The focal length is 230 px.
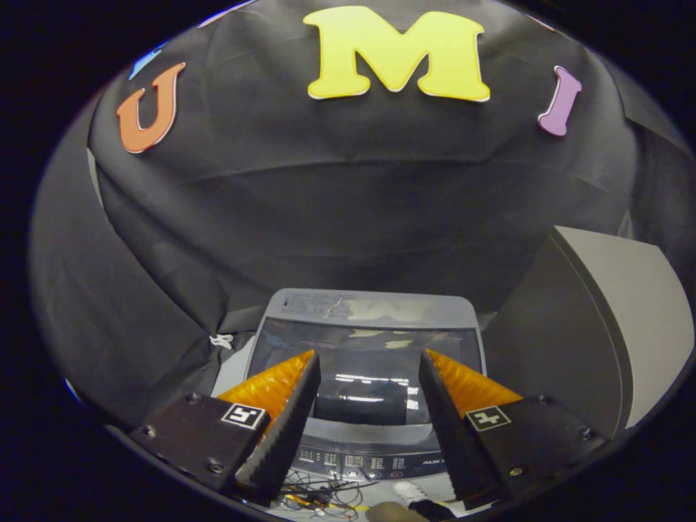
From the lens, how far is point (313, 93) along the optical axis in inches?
13.52

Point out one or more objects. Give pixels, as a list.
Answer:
- tall grey box [594,326]
- small white tie [221,341]
- top-loading washer [366,377]
- control panel [362,460]
- booth wall [145,290]
- lid [366,344]

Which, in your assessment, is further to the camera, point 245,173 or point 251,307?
point 251,307

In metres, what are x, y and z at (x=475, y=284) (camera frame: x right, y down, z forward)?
(0.465, 0.100, 0.766)

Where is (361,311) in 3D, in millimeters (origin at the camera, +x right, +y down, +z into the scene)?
(20, 91, 362)

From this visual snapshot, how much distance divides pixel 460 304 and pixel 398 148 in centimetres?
38.0

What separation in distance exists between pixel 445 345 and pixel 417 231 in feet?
1.24

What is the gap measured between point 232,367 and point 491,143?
4.501 ft

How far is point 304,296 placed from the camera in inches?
14.86

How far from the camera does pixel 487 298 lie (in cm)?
81.7

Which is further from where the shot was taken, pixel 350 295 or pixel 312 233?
pixel 312 233

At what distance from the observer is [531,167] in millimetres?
416

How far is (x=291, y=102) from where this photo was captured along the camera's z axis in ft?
1.18

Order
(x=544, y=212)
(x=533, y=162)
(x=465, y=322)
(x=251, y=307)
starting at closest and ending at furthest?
(x=465, y=322) → (x=533, y=162) → (x=544, y=212) → (x=251, y=307)

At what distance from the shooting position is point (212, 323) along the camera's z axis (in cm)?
96.9

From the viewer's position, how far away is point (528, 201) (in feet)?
1.62

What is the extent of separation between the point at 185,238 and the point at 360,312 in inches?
25.72

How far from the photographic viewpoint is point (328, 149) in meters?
0.45
